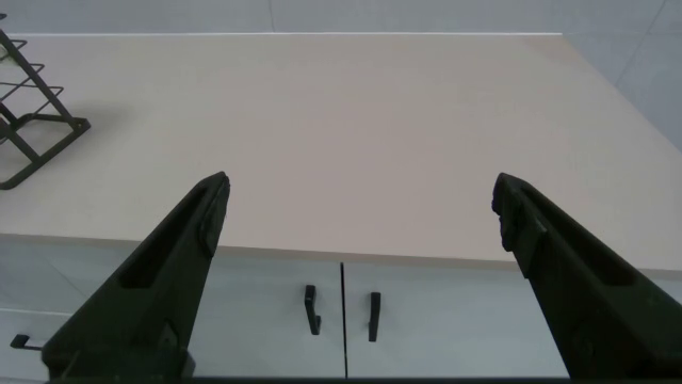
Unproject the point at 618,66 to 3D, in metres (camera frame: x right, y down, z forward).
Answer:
(0.664, -0.301, 0.830)

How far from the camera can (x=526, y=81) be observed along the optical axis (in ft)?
1.903

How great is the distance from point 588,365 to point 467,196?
0.350 meters

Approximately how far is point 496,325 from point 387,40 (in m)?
0.533

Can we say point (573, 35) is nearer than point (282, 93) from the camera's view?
No

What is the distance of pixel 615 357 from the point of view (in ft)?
0.227

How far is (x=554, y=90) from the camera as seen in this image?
1.841ft

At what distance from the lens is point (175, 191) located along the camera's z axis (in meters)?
0.427

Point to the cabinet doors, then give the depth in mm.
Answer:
(337, 309), 470 mm

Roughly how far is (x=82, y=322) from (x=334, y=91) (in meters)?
0.533

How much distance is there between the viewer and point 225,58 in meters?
0.649

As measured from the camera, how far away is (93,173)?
45.4 centimetres

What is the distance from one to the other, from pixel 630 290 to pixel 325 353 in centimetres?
57.6

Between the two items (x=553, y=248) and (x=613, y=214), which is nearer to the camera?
(x=553, y=248)

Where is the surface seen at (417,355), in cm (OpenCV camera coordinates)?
(11.9, 25.2, 54.2)

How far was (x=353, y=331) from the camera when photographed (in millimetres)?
508

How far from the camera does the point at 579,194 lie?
41.0 cm

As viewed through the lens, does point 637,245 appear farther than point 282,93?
No
